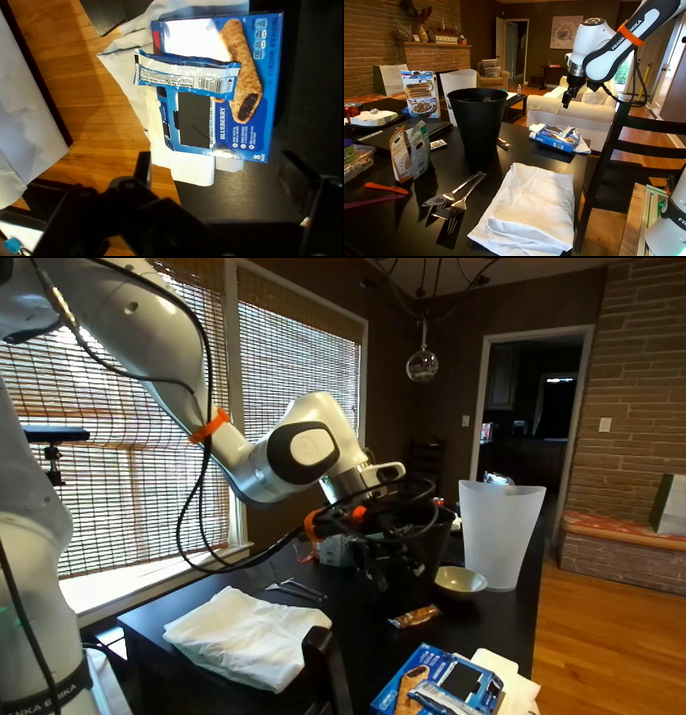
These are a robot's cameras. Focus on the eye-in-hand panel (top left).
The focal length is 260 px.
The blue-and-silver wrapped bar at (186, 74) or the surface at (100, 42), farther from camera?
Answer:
the surface at (100, 42)
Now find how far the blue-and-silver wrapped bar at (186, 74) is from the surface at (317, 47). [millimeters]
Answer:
170 mm
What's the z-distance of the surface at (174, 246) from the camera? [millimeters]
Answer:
81 mm
